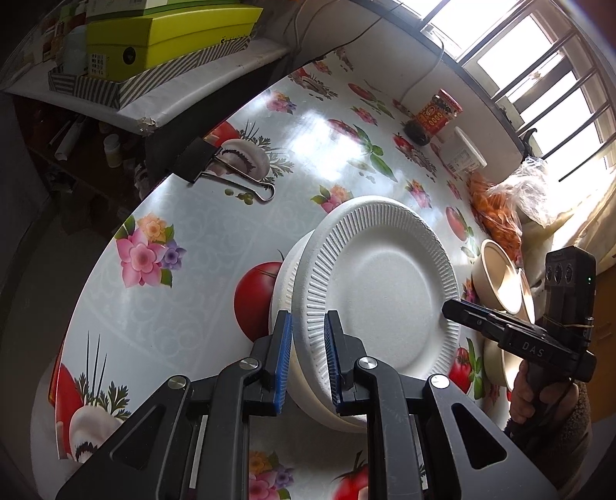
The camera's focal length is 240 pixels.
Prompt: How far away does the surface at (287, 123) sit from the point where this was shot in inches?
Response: 10.1in

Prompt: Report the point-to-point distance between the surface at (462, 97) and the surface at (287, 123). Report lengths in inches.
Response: 21.1in

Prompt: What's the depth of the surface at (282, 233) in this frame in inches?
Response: 7.6in

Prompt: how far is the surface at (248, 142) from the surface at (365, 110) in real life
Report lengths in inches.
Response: 11.5in

